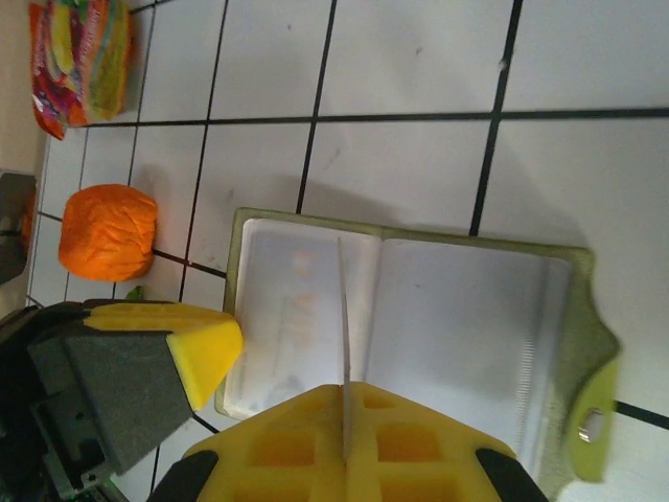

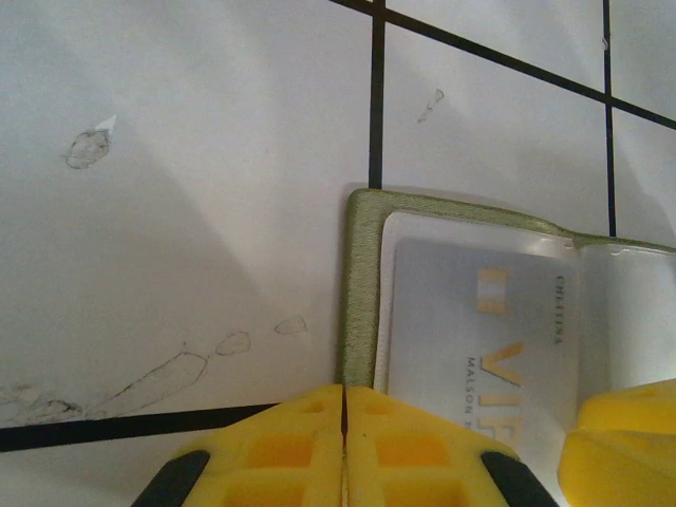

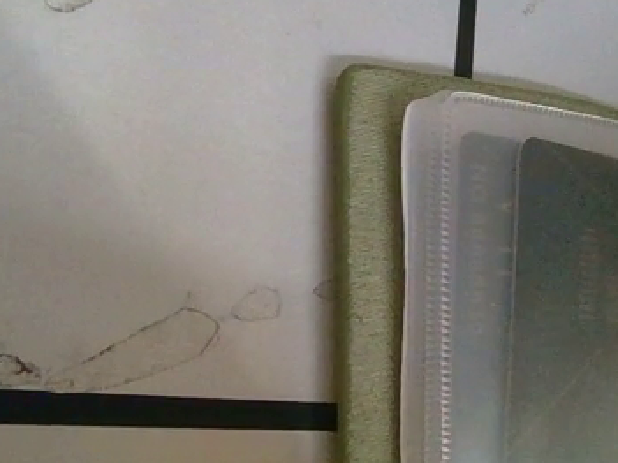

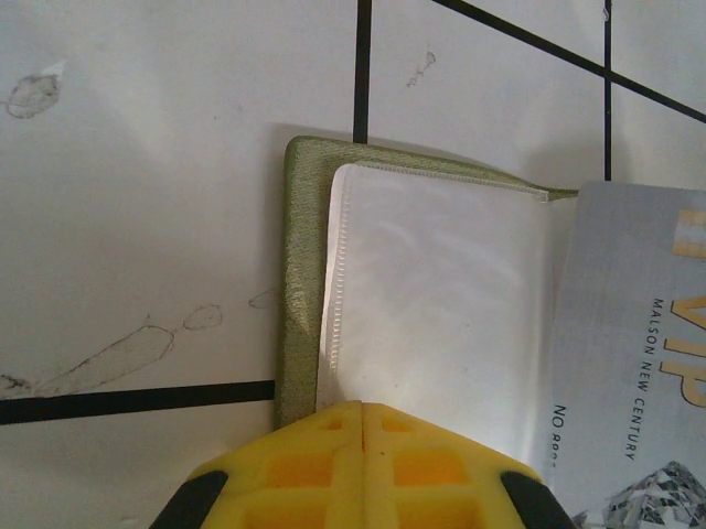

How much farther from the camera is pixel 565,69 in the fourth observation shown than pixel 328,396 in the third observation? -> 4.1 centimetres
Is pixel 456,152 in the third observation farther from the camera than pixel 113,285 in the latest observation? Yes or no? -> Yes
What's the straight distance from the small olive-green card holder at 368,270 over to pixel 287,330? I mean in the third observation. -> 1.6 centimetres
